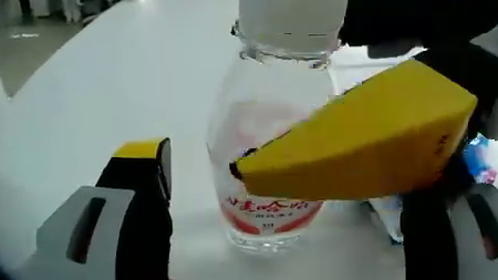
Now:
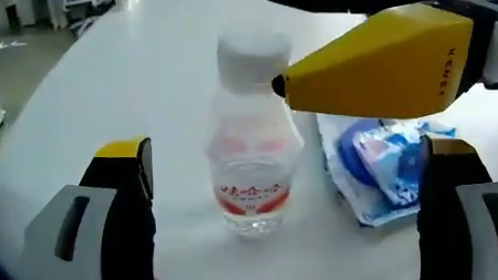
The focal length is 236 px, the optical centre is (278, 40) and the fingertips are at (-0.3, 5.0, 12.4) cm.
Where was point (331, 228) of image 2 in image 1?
[357, 245]
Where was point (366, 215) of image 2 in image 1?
[398, 231]
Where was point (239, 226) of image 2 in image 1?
[247, 244]
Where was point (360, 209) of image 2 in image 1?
[391, 224]
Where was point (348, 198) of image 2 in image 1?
[377, 211]
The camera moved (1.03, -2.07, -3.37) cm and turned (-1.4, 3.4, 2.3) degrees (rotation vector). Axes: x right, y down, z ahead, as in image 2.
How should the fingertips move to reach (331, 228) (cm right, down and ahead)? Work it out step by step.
Same point in image 1: (357, 245)
Lens distortion: too large to triangulate
Estimated depth ≈ 16.2 cm
Right of the camera ≈ 4.8 cm
Down from the camera ≈ 17.4 cm
Offset = (right, down, depth) - fingertips = (4.8, 17.4, 16.2) - (-0.3, 5.0, 12.4) = (5.1, 12.4, 3.8) cm
Is that point where the fingertips would close? no
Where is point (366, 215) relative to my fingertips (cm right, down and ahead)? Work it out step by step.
Same point in image 1: (398, 231)
Lens distortion: too large to triangulate
Estimated depth ≈ 15.8 cm
Right of the camera ≈ 7.9 cm
Down from the camera ≈ 15.8 cm
Offset = (right, down, depth) - fingertips = (7.9, 15.8, 15.8) - (-0.3, 5.0, 12.4) = (8.2, 10.8, 3.4) cm
Is that point where the fingertips would close? no
